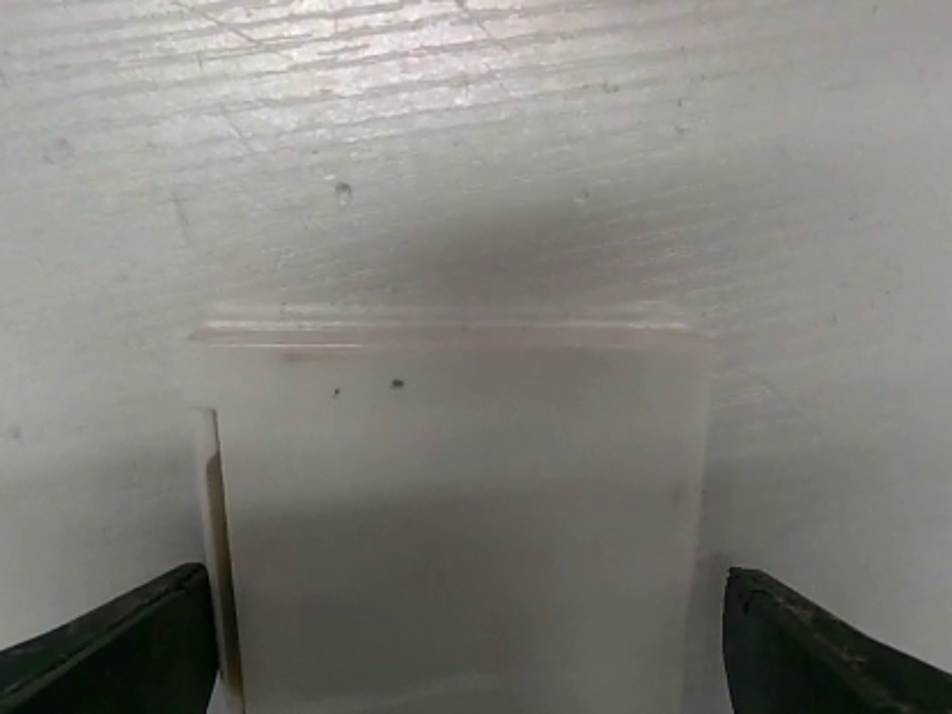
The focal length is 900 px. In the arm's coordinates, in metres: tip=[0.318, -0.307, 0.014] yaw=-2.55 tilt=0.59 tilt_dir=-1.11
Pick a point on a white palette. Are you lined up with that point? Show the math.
White palette: pixel (455, 510)
Going straight down, the gripper lands at: (468, 587)
Error right in the picture ≈ -0.002 m
Error up in the picture ≈ 0.016 m
Picture right, in the arm's axes = (cos(yaw), sin(yaw)) = (cos(-2.55), sin(-2.55)) = (-0.830, -0.558)
Picture up, in the arm's axes = (-sin(yaw), cos(yaw)) = (0.558, -0.830)
Move = error right × picture right + error up × picture up = -0.002 × (-0.830, -0.558) + 0.016 × (0.558, -0.830) = (0.011, -0.012) m
Target = tip + move = (0.318, -0.307) + (0.011, -0.012) = (0.329, -0.319) m
Length of the move = √(0.011² + (-0.012)²) = 0.016 m
Lined up (within 0.02 m)? 0.016 < 0.02, so yes
